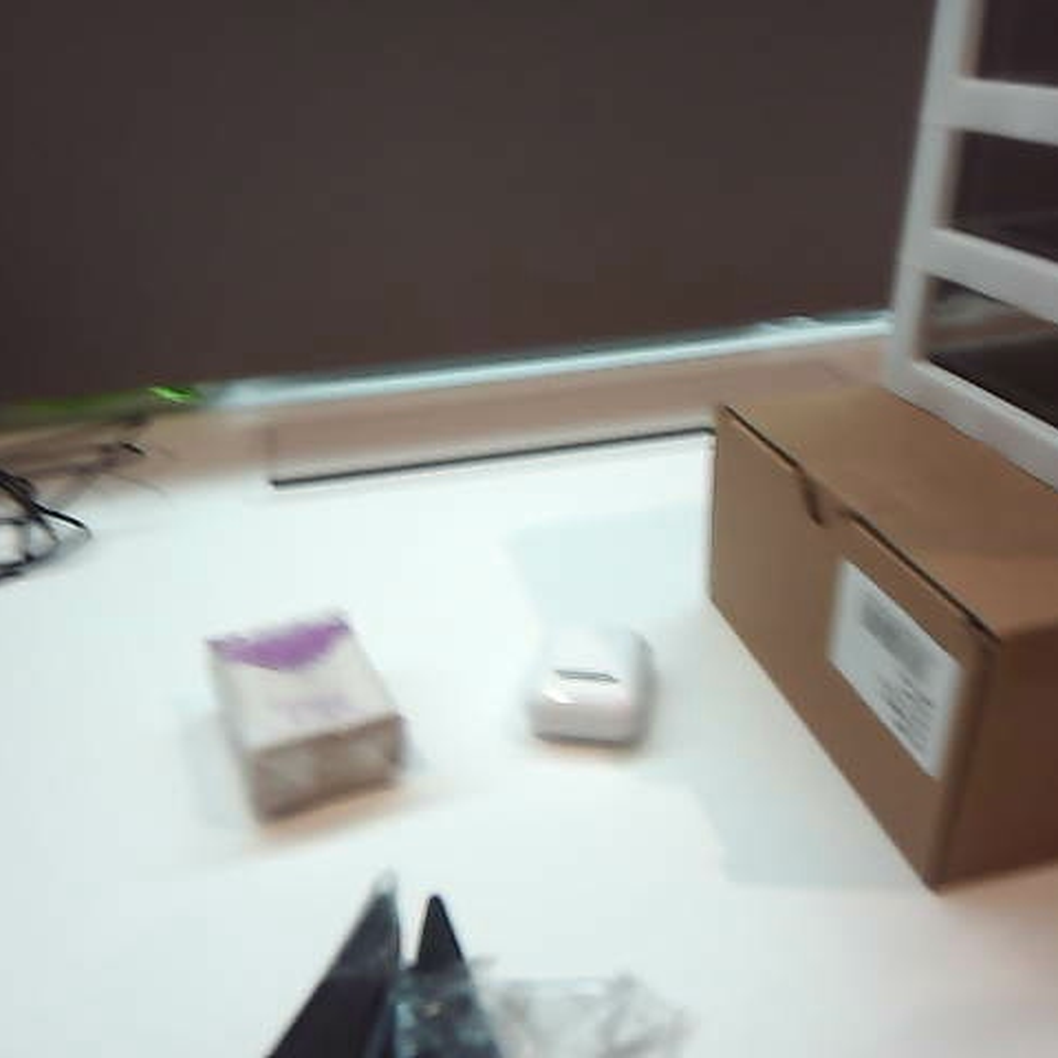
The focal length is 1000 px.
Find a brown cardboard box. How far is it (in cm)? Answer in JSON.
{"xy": [1015, 640], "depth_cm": 25.3}
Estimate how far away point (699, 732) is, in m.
0.36
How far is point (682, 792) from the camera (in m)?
0.33
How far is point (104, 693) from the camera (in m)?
0.41
